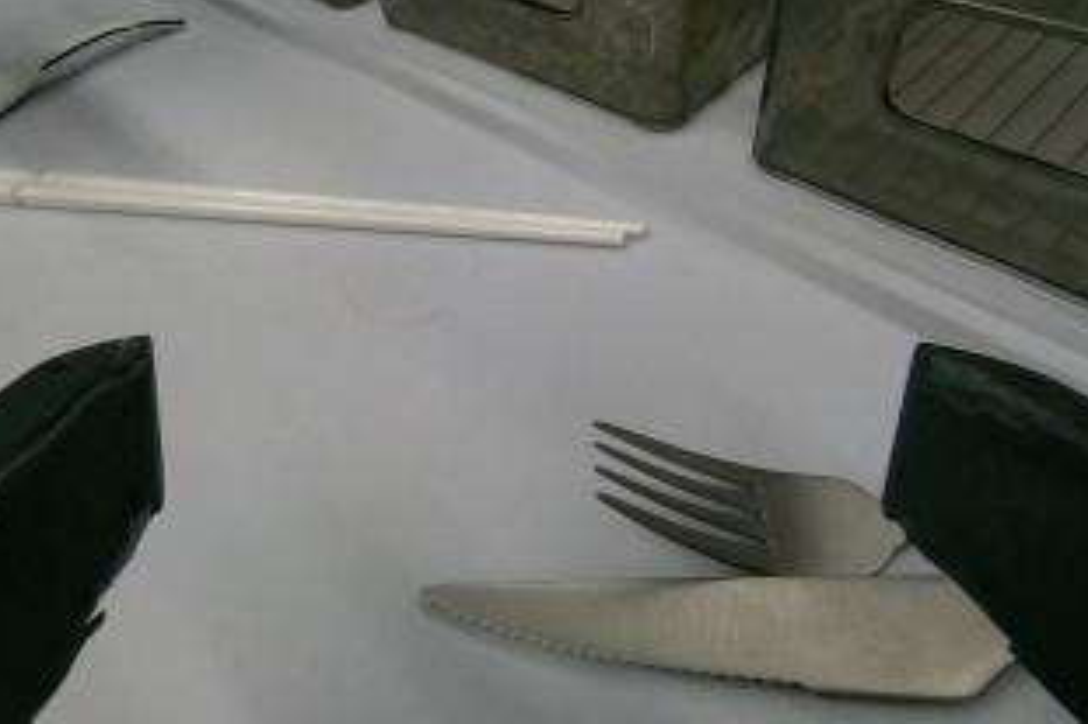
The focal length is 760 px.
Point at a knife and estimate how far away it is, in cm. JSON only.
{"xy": [869, 638], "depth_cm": 13.5}
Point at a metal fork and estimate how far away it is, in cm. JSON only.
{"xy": [792, 522], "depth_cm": 15.2}
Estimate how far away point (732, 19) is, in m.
0.235
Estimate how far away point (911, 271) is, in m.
0.191
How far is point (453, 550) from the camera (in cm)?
16.3
